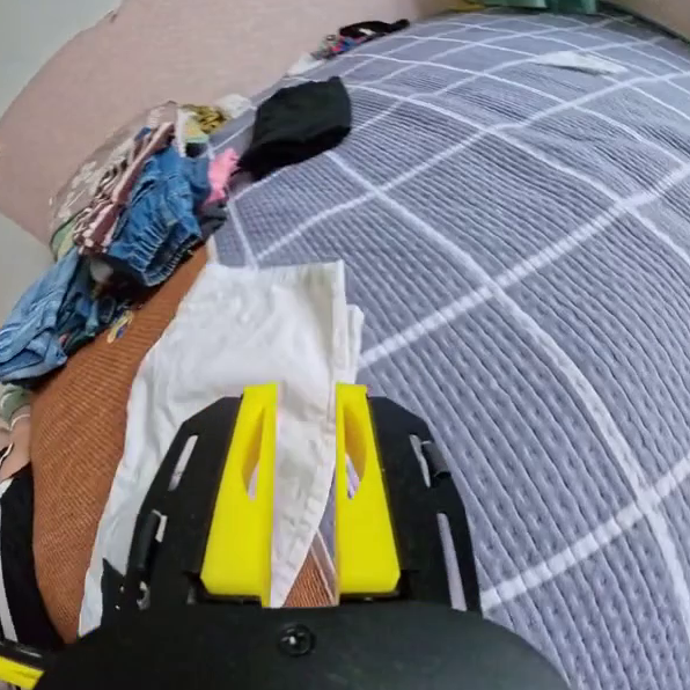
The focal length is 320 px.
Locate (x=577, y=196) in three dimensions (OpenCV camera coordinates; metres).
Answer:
(0.231, -0.155, 0.263)

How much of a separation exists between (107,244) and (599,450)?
613 millimetres

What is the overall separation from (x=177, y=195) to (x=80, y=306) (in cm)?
26.7

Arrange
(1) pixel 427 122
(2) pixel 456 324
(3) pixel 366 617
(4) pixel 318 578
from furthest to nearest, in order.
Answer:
(1) pixel 427 122
(2) pixel 456 324
(4) pixel 318 578
(3) pixel 366 617

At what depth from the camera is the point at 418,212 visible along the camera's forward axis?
0.327 metres

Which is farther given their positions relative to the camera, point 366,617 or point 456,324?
point 456,324

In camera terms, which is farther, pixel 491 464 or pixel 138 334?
pixel 138 334

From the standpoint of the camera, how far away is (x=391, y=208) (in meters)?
0.344

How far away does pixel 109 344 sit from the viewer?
0.455m

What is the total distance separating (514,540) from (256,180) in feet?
1.893

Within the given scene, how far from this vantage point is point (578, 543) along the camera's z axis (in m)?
0.149

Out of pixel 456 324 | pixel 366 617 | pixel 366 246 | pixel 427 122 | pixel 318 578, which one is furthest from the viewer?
pixel 427 122

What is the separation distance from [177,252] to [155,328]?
0.390 ft

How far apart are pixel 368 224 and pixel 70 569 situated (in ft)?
1.963

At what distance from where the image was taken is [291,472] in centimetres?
23.6

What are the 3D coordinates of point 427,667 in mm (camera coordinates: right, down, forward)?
(15, 50, 34)

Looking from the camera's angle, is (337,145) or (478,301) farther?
(337,145)

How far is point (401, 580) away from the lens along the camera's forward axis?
0.056 meters

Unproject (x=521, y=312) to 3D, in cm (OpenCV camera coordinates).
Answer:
(13.8, -2.9, 23.6)

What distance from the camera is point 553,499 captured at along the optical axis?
0.168 metres

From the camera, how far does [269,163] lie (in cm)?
49.6

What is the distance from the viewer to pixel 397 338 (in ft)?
0.867

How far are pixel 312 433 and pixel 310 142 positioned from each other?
0.438m
